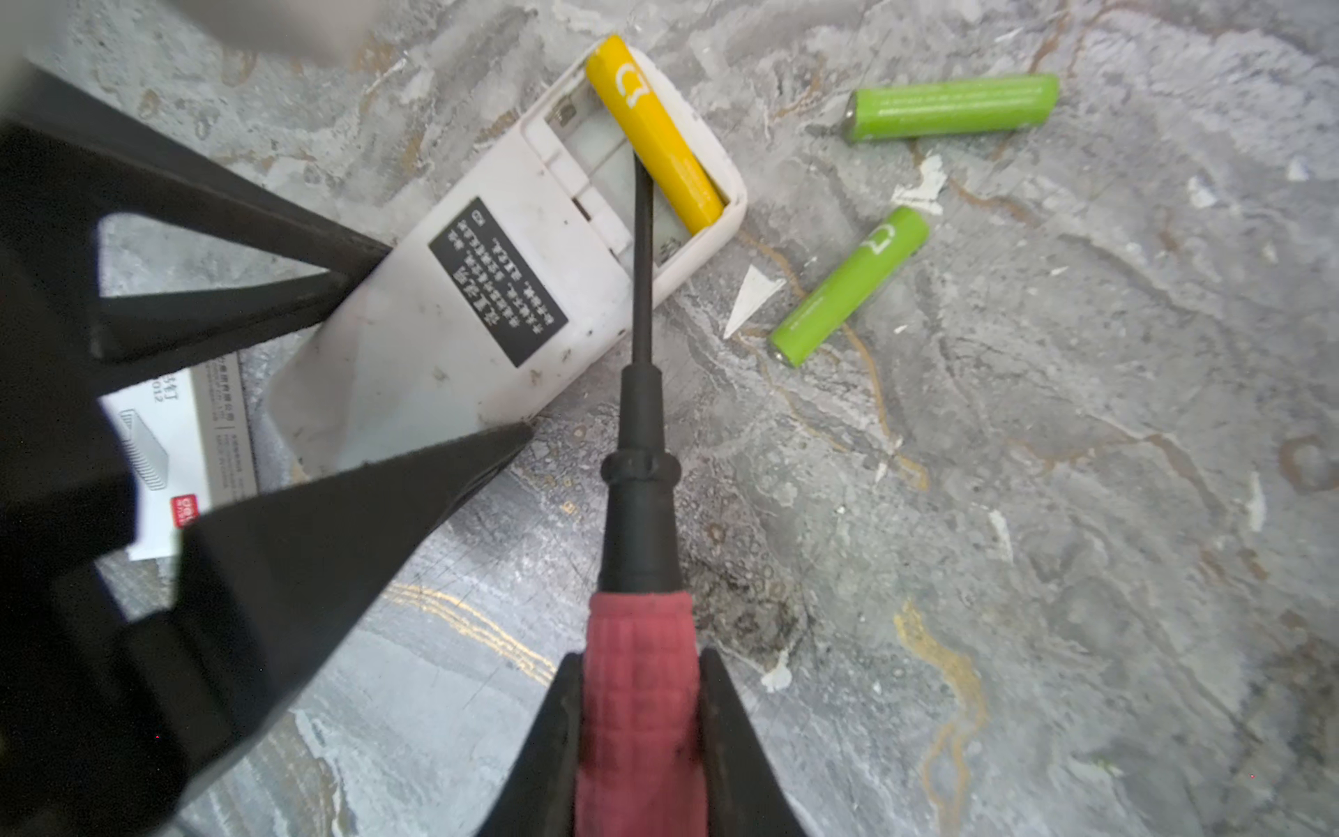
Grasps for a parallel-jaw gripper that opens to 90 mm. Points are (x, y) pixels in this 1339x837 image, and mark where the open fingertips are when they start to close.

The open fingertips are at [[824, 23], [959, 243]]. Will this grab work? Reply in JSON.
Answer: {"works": false, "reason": "blocked"}

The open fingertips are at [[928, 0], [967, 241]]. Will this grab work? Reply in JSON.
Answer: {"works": true}

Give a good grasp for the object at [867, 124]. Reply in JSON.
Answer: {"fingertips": [[936, 52], [936, 190]]}

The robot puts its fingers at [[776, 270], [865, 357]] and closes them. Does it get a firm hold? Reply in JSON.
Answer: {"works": true}

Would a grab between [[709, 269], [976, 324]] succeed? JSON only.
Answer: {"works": false, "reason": "blocked"}

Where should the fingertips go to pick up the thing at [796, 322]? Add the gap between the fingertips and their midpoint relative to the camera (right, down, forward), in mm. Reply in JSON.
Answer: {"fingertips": [[793, 246], [886, 343]], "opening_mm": 32, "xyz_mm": [51, -27, 118]}

